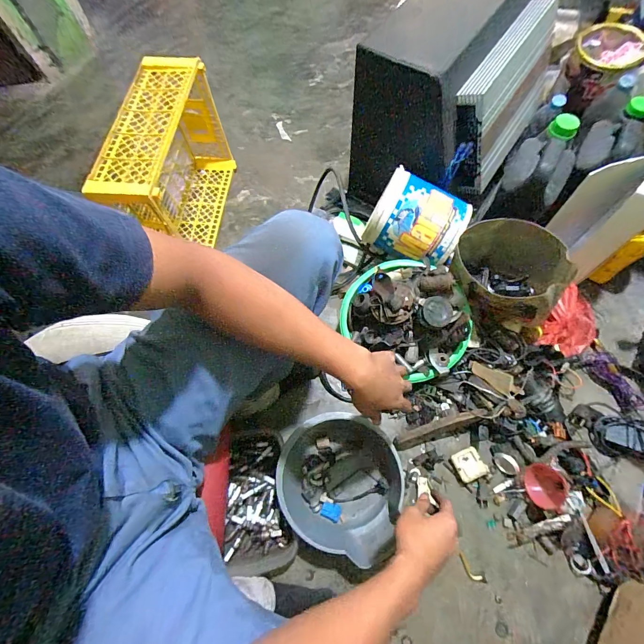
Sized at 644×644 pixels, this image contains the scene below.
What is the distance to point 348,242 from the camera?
0.923m

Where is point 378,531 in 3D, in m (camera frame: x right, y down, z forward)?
(0.109, 0.406, 0.640)

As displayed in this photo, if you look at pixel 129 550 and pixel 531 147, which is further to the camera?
pixel 531 147

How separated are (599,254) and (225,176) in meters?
0.980

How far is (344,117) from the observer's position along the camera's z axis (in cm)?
111.5

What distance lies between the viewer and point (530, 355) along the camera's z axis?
2.392ft

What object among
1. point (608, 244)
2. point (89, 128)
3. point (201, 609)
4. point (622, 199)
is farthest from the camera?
point (89, 128)

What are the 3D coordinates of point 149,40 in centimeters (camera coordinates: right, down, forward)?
(-69.3, -112.8, 132.0)

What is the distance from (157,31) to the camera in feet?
4.269

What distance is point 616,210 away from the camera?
61.6cm

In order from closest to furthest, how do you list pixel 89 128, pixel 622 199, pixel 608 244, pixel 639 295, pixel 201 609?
pixel 201 609
pixel 622 199
pixel 608 244
pixel 639 295
pixel 89 128

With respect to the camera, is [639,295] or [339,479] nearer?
[339,479]

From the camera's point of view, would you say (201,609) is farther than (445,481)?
No

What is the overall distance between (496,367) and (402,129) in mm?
590

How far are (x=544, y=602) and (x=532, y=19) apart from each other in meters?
1.192

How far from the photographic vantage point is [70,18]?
3.578 feet

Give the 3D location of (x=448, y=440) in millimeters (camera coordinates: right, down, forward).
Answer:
(283, 267, 738)

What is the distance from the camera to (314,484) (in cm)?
69.4

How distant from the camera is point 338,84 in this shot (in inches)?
46.69

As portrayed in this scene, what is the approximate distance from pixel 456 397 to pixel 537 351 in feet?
0.659

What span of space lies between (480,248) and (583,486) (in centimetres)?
52.7

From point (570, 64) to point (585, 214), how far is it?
431 millimetres

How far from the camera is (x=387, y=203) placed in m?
0.706
